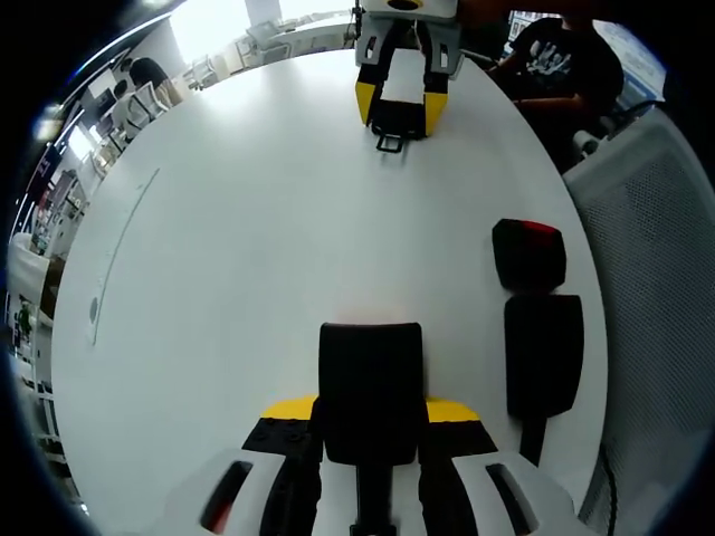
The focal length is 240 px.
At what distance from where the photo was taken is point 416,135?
0.191 m

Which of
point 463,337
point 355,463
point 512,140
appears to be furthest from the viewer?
point 512,140

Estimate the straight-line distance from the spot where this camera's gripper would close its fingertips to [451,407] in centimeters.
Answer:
4.2

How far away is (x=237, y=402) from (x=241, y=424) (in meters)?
0.016

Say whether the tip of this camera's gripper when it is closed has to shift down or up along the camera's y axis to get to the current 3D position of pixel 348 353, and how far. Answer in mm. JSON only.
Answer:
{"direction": "up", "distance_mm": 27}

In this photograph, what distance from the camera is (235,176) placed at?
194 mm

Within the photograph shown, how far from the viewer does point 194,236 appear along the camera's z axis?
172 millimetres

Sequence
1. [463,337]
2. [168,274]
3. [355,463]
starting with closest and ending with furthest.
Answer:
[355,463] → [463,337] → [168,274]

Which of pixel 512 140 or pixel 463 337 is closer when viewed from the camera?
pixel 463 337

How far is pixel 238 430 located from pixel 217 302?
9.4 cm

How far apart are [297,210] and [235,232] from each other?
0.057 m

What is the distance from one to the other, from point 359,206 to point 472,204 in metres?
0.090

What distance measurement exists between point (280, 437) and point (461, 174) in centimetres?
21.9

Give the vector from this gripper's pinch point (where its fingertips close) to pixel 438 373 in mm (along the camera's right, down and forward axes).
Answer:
(37, -5, 15)

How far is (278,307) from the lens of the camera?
0.147 m

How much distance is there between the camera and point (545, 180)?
7.15 inches

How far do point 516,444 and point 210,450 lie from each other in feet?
0.710

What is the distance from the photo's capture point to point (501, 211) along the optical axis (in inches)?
6.58

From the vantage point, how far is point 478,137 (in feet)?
0.660

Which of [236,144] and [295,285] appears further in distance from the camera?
[236,144]

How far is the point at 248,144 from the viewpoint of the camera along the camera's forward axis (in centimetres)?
21.2

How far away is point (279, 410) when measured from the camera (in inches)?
3.31

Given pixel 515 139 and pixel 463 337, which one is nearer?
pixel 463 337

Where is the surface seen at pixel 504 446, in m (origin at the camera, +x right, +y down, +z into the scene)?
(0.088, 0.106, 0.109)

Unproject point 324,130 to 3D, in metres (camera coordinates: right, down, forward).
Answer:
(-0.048, -0.163, 0.209)

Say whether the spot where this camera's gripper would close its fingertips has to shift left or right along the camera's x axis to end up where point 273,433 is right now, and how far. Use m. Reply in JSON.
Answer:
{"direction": "left", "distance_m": 0.038}

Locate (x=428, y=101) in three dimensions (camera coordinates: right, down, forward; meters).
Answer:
(0.053, -0.166, 0.163)
